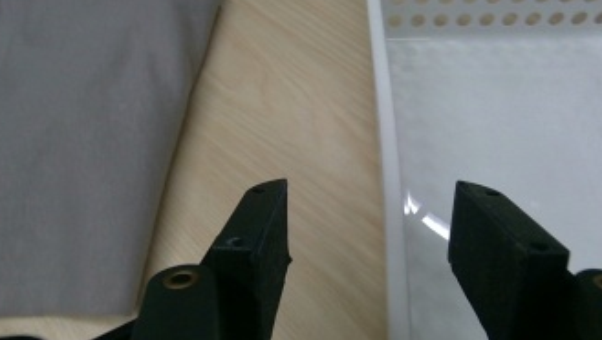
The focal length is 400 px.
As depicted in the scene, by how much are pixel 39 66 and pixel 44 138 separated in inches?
2.04

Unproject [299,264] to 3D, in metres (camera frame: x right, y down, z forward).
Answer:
(-0.001, 0.044, 0.186)

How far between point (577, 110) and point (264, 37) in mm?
196

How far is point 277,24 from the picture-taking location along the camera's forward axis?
27.2 centimetres

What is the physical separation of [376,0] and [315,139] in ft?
0.270

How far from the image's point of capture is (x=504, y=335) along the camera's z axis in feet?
0.234

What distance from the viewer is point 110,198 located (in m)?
0.187

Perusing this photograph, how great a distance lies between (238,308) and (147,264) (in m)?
0.138

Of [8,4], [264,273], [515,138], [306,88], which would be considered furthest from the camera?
[8,4]

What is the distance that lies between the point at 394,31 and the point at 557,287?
0.210m

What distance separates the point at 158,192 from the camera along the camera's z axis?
20.1 centimetres

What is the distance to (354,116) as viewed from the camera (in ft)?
0.745

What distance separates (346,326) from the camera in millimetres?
170

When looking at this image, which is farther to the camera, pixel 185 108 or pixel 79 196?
pixel 185 108

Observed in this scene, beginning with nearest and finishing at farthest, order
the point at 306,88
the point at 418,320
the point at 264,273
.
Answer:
the point at 264,273 < the point at 418,320 < the point at 306,88

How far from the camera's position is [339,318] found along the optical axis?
0.172 meters

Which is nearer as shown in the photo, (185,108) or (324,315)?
(324,315)

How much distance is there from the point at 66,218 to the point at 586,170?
0.255 metres

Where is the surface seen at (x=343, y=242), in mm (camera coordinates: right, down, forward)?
(21, 35, 189)

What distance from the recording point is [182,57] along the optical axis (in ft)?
0.769

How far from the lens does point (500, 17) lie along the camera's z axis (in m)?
0.239

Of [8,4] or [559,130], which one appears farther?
[8,4]

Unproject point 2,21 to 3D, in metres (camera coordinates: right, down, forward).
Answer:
(-0.182, -0.091, 0.260)
